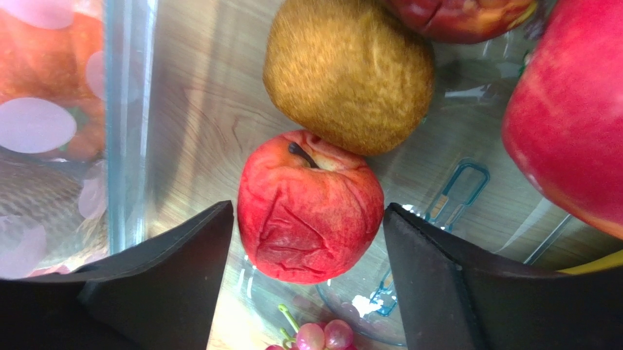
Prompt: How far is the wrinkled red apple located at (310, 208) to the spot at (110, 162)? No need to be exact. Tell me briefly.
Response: About 0.07 m.

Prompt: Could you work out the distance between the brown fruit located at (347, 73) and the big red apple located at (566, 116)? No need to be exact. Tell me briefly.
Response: Straight line: 0.06 m.

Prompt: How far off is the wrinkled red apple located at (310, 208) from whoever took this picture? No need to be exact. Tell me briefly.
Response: Maybe 0.12 m.

